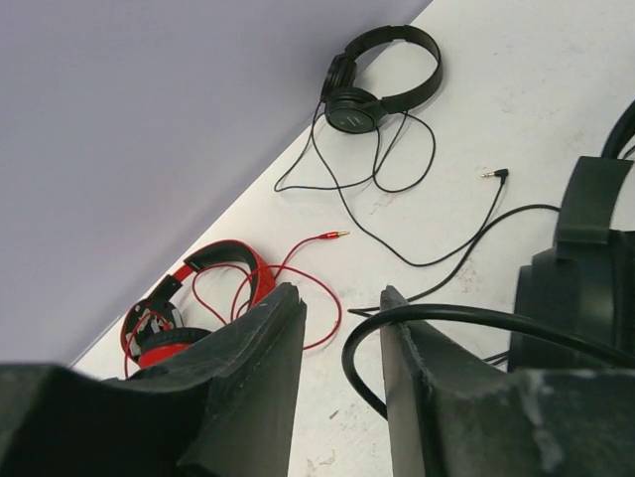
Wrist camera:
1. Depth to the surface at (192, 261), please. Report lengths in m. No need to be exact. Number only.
0.59
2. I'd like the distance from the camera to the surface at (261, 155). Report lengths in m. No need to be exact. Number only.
0.65
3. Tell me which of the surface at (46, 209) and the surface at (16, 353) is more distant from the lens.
surface at (16, 353)
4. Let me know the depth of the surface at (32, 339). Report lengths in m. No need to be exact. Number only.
0.64
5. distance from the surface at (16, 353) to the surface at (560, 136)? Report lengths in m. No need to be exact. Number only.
0.76
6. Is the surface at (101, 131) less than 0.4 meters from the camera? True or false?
false
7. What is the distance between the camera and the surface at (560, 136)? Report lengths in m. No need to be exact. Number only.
0.43
